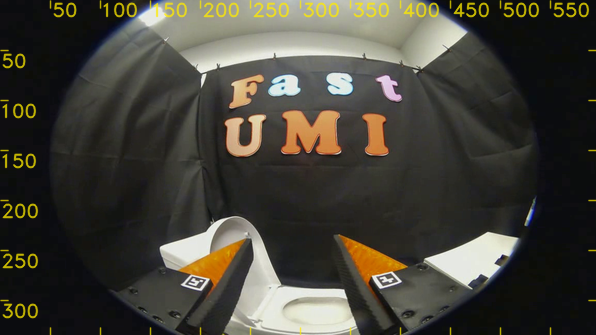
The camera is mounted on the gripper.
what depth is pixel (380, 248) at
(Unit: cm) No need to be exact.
Roughly 92 cm.

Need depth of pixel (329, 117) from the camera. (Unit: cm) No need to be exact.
Somewhere near 107 cm.

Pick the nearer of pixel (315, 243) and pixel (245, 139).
Looks like pixel (315, 243).

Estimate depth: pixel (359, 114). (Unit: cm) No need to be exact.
The camera is 106 cm from pixel (359, 114).

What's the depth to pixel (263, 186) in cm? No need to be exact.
Looks like 109 cm.

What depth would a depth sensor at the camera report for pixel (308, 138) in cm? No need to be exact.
106 cm from the camera.

